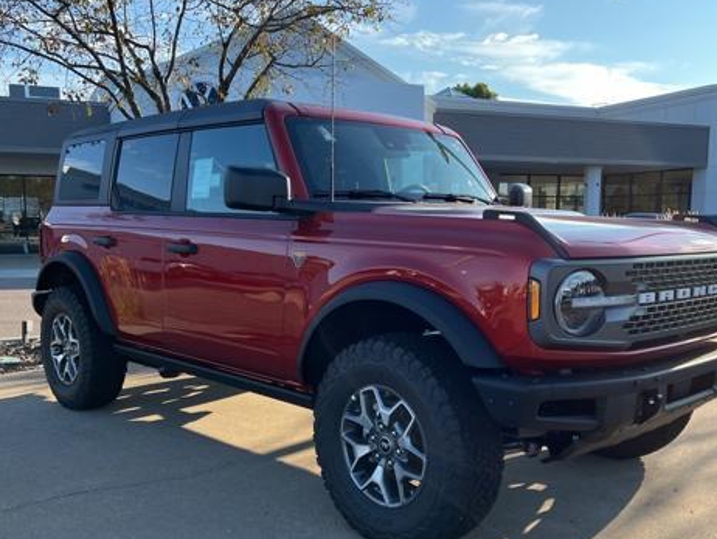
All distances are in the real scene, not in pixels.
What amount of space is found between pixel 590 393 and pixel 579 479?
1.64m

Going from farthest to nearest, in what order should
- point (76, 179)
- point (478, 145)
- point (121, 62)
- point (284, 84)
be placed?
1. point (478, 145)
2. point (284, 84)
3. point (121, 62)
4. point (76, 179)

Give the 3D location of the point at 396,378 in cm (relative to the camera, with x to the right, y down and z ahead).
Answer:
(17, 47, 316)

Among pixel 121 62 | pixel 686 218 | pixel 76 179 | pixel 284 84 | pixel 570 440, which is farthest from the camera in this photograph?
pixel 284 84

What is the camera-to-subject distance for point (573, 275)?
2.86 m

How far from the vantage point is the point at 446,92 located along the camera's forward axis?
175 ft

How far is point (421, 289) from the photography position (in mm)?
3167

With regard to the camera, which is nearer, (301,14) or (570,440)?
(570,440)

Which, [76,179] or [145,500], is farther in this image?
[76,179]

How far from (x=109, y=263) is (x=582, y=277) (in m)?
3.48

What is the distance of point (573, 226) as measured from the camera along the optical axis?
3.25 m

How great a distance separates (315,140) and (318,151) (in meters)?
0.08

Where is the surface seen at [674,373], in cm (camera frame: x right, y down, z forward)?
(133, 44, 306)

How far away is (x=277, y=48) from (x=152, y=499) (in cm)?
645

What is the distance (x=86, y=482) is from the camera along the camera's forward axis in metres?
4.15

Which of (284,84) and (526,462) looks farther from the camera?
(284,84)

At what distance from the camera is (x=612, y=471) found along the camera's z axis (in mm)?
4299

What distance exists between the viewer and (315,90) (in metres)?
17.7

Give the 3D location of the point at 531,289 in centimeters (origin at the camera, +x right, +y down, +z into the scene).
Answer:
(67, 8, 284)

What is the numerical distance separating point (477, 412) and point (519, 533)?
860 mm

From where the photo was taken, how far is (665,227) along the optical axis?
3.62 meters

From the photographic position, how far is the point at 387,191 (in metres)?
4.02

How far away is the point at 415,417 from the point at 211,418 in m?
2.67
